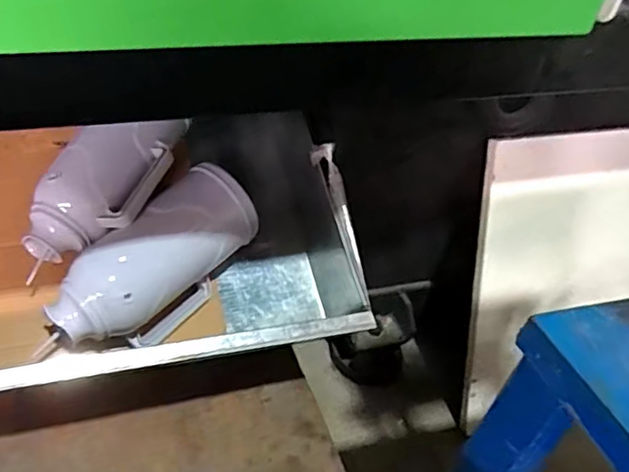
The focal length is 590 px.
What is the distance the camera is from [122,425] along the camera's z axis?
0.989 m

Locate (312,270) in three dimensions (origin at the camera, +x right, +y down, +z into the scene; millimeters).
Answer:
(-9, 61, 1108)

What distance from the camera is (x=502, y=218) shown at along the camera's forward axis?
3.763 ft

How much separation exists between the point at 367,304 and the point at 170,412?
38.7 centimetres

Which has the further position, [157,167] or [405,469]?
[405,469]

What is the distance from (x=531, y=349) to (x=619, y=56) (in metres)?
0.472

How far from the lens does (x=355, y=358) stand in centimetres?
132.0

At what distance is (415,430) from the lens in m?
1.261

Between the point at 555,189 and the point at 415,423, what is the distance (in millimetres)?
530

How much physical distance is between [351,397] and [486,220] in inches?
18.23

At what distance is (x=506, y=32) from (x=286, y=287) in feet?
1.915

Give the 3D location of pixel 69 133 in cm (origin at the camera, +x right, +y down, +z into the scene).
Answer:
(-45.8, -19.1, 102.2)

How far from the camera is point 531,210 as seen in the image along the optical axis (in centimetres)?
116.8

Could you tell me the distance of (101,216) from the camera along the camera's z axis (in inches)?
34.38

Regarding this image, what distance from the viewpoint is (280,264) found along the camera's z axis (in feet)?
3.583

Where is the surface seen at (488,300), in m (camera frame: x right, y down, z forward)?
(0.312, 0.114, 1.184)

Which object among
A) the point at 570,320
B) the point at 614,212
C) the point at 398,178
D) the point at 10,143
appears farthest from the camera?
the point at 614,212

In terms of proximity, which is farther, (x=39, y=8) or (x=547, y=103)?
(x=547, y=103)

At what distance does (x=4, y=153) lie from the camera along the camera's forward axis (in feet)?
3.181

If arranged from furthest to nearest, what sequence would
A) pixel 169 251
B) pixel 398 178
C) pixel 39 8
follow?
pixel 398 178 > pixel 169 251 > pixel 39 8

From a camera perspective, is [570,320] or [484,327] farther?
[484,327]

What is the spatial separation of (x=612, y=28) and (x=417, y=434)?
2.583 ft

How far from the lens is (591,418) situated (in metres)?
0.569
